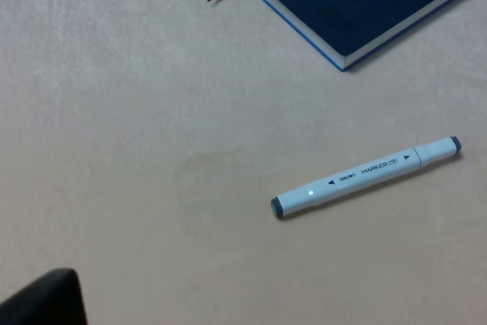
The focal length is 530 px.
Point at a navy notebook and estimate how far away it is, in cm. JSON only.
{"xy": [349, 6], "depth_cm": 46.2}
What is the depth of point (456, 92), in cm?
43.3
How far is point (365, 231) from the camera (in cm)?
36.8
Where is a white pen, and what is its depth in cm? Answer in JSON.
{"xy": [335, 186], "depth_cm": 37.2}
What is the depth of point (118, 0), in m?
0.469
